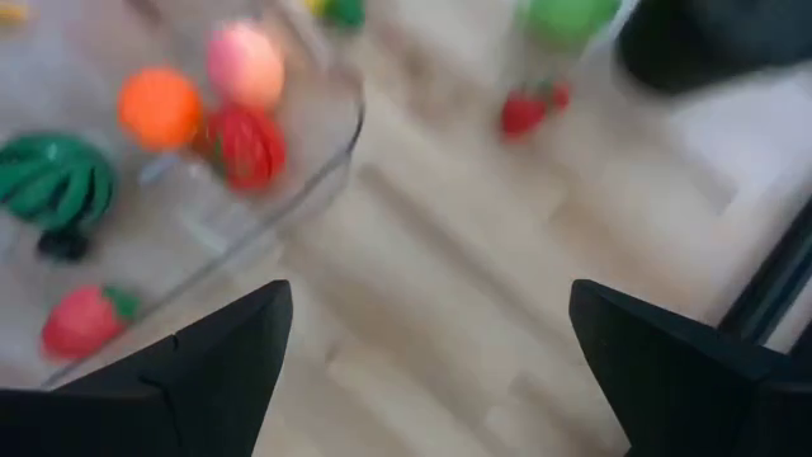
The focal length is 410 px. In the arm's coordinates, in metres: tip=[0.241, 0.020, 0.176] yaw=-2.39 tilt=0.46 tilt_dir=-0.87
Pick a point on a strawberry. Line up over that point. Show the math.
Strawberry: pixel (523, 109)
Where the gripper would land: (412, 280)
Error right in the picture: about 0.079 m
Error up in the picture: about 0.121 m
Picture right, in the arm's axes = (cos(yaw), sin(yaw)) = (cos(-2.39), sin(-2.39)) = (-0.731, -0.683)
Picture up, in the arm's axes = (-sin(yaw), cos(yaw)) = (0.683, -0.731)
Move = error right * picture right + error up * picture up = 0.079 * (-0.731, -0.683) + 0.121 * (0.683, -0.731) = (0.025, -0.142) m
Goal = tip + move = (0.241, 0.020) + (0.025, -0.142) = (0.266, -0.122) m
Length of the move = sqrt(0.025^2 + (-0.142)^2) = 0.144 m
Lined up before the move (within 0.02 m)? 0.144 >= 0.02, so no
